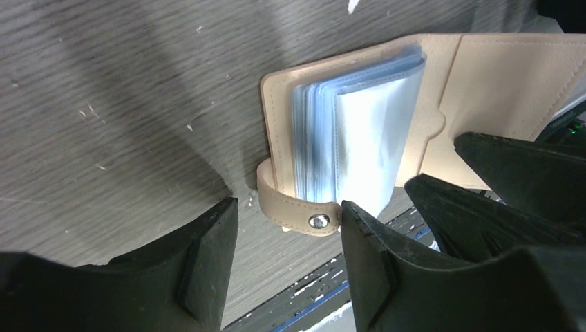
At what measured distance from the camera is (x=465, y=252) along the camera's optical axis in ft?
0.453

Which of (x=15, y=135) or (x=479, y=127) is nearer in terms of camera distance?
(x=15, y=135)

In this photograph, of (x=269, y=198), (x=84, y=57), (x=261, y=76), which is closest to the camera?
(x=84, y=57)

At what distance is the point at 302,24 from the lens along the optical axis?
0.370ft

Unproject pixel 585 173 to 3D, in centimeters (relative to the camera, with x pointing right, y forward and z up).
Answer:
(13.2, 13.3, -0.2)

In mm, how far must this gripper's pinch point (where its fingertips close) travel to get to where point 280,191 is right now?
7

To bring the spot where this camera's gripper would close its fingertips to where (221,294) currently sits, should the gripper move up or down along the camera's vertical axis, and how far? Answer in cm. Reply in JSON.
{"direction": "down", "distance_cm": 3.1}

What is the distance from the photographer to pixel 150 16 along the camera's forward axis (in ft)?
0.289

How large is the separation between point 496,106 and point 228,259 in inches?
6.14

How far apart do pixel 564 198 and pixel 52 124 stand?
0.216 metres

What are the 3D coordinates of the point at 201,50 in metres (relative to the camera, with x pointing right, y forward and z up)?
(-0.031, 0.101, 0.040)

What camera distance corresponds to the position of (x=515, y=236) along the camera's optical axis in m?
0.113

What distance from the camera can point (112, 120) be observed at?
100 millimetres

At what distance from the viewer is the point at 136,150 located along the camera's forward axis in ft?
0.364

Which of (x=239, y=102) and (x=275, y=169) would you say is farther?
(x=275, y=169)

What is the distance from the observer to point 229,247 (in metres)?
0.130

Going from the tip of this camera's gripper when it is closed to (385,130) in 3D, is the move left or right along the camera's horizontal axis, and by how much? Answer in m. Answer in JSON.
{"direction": "right", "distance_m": 0.048}

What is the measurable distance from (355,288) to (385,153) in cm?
7.3

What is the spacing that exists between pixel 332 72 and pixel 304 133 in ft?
0.093

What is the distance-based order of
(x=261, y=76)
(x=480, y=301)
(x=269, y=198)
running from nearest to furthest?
(x=480, y=301)
(x=261, y=76)
(x=269, y=198)

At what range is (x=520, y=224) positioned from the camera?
0.115 metres

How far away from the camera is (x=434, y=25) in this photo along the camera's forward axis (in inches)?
5.74

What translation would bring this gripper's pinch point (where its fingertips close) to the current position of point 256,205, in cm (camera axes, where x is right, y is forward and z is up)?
(-1.8, 1.3, -0.3)

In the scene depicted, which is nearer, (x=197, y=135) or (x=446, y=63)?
(x=197, y=135)

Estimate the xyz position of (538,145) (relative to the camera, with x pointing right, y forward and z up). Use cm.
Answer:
(12.2, 14.7, 1.1)

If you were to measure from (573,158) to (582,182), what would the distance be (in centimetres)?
1.2
